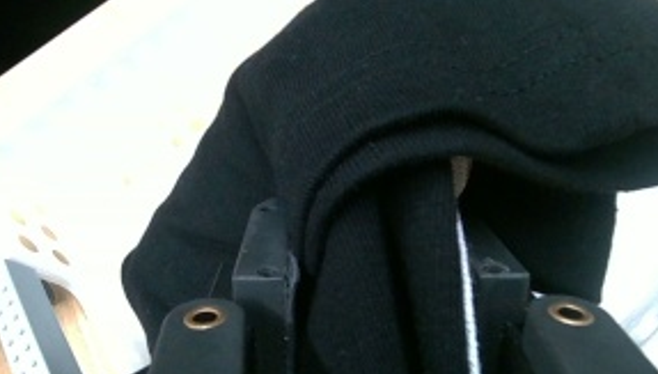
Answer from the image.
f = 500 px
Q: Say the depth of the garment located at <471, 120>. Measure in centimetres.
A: I'd say 7.3 cm.
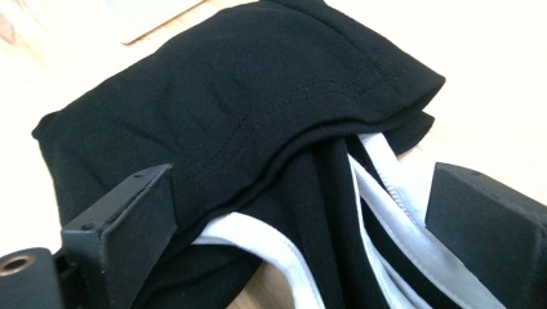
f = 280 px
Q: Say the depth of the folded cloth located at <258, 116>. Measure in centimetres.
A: I'd say 10.5 cm.
